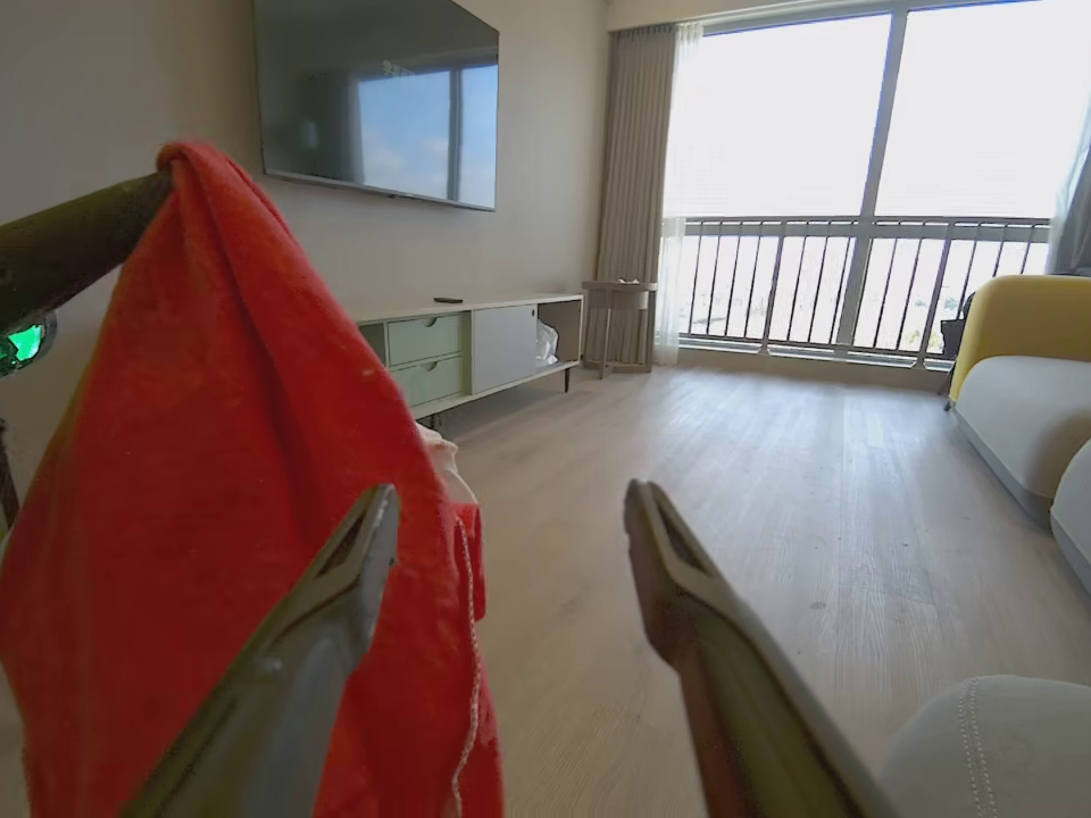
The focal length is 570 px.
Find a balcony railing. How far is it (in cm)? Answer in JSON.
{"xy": [842, 285], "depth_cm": 294.9}
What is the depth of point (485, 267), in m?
2.508
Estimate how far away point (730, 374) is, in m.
3.105
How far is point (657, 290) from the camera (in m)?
3.142
